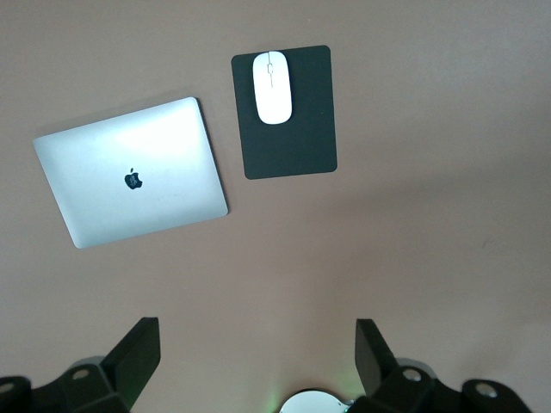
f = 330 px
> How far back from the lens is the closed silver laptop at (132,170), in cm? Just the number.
59.5
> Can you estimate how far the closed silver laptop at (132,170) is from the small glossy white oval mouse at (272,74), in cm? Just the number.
29.8
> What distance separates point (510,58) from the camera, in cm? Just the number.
54.2
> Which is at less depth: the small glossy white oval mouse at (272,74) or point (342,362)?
small glossy white oval mouse at (272,74)
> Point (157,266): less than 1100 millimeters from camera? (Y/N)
Y
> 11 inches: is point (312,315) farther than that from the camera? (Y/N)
Y
